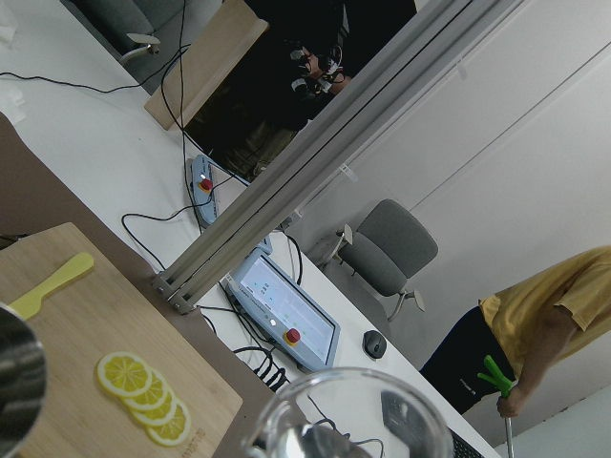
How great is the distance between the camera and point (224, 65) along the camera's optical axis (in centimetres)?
116.7

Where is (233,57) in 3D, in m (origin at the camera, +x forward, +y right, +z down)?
(1.169, -0.194, -0.450)

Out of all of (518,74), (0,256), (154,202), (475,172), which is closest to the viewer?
(0,256)

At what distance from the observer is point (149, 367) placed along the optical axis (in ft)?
1.636

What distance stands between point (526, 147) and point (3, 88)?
221.7cm

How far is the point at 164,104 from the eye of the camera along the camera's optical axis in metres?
1.200

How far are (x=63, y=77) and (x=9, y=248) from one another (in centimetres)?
69.6

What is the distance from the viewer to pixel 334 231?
2.598 m

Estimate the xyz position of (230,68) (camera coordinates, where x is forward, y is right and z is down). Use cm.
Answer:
(121.0, -20.9, -43.7)

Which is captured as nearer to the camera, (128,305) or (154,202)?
(128,305)

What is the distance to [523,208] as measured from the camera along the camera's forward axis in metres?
2.350

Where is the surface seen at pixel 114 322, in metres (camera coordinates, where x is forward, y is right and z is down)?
(0.518, -0.226, 0.112)

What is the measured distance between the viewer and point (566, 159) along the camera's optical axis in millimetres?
2233

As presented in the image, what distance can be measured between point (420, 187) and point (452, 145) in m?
0.276

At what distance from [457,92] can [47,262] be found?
7.086ft

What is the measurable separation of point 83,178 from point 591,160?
7.605 feet

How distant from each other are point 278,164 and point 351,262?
186.5cm

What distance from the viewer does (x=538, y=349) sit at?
1.559 metres

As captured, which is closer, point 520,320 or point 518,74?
point 520,320

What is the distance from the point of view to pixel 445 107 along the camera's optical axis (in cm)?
227.2

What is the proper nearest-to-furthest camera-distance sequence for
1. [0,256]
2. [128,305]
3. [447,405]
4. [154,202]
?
[0,256] < [128,305] < [154,202] < [447,405]

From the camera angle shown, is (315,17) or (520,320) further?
(520,320)

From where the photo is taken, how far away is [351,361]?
44.13 inches
